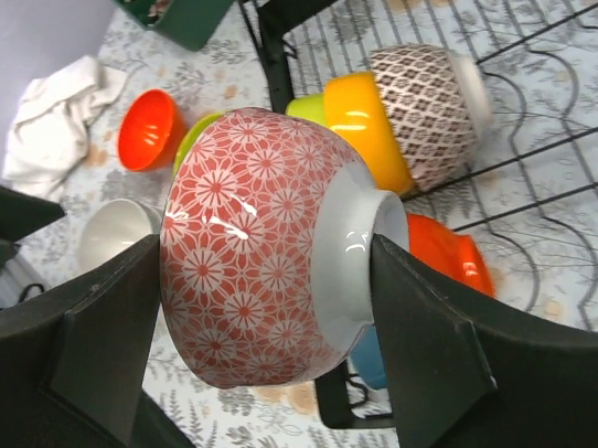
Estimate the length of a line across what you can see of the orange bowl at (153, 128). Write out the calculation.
Actual size ~ 10.8 cm
Edges: (134, 170), (168, 95)
Size in the image = sqrt((168 - 134)**2 + (170 - 95)**2) = 82 px
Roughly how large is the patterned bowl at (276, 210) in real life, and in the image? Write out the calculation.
Actual size ~ 9.8 cm
Edges: (211, 383), (329, 130)
Size in the image = sqrt((329 - 211)**2 + (383 - 130)**2) = 279 px
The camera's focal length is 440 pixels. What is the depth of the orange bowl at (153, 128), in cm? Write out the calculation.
Depth = focal length * actual size / size in the image = 440 * 10.8 / 82 = 58.0 cm
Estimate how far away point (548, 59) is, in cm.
34.3
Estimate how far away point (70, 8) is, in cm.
80.4
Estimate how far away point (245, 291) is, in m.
0.13
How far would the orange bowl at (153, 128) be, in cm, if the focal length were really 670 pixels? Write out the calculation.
Depth = focal length * actual size / size in the image = 670 * 10.8 / 82 = 88.2 cm
